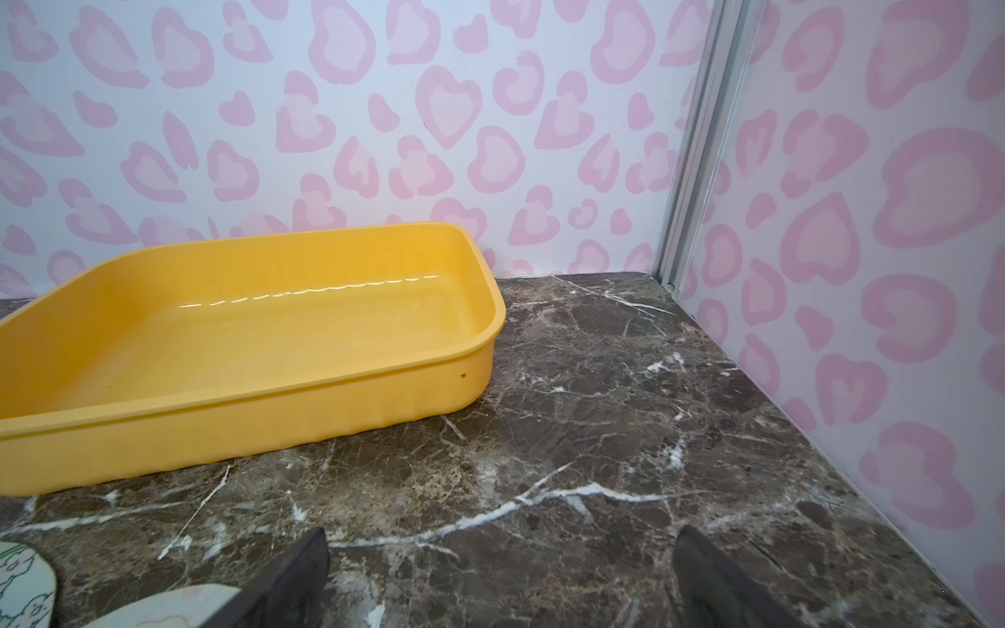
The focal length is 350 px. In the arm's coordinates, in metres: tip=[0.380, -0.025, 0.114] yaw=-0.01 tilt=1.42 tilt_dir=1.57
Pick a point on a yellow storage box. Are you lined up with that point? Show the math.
Yellow storage box: at (244, 391)
Going straight down, the gripper lands: below the picture
Error right in the picture: about -0.152 m
Error up in the picture: about 0.091 m
Picture right, in the arm's axes = (cos(yaw), sin(yaw)) = (cos(-0.01), sin(-0.01)) = (1.000, -0.010)
Picture up, in the arm's axes = (-sin(yaw), cos(yaw)) = (0.010, 1.000)
Move = error right * picture right + error up * picture up = -0.152 * (1.000, -0.010) + 0.091 * (0.010, 1.000) = (-0.151, 0.093) m
New position = tip + move = (0.380, -0.025) + (-0.151, 0.093) = (0.229, 0.068) m
Distance to move = sqrt((-0.151)^2 + 0.093^2) = 0.177 m
Lined up (within 0.02 m)? 0.177 >= 0.02, so no
